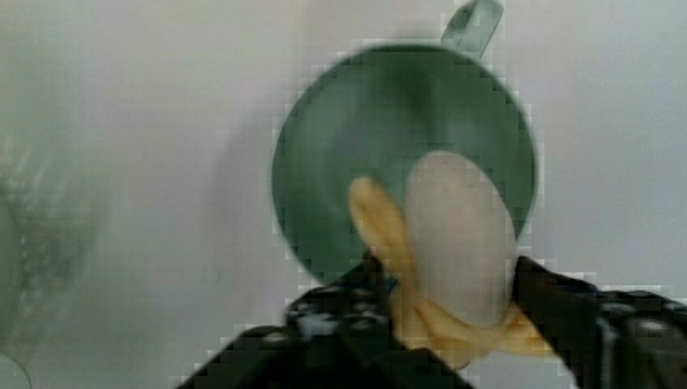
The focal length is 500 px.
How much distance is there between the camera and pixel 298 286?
0.273m

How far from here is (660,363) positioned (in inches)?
3.48

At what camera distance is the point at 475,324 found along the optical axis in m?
0.157

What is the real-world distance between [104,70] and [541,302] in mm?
262

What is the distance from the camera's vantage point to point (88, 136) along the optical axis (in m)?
0.288

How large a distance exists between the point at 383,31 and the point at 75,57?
7.01 inches

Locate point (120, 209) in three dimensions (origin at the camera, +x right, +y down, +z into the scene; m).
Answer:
(-0.129, 0.011, 0.283)

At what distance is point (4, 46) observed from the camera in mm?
294

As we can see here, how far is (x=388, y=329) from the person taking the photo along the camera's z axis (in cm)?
11.0

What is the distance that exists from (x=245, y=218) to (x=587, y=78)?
0.203 metres

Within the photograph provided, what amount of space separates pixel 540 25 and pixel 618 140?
76 millimetres

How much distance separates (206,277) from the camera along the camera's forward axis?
0.277 meters

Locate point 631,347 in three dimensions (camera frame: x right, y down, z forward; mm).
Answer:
(59, 33, 106)

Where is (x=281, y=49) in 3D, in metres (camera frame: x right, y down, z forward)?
(-0.039, -0.080, 0.284)

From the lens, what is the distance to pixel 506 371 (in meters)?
0.265

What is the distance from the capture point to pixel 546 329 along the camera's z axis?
0.496ft

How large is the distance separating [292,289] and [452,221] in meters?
0.138
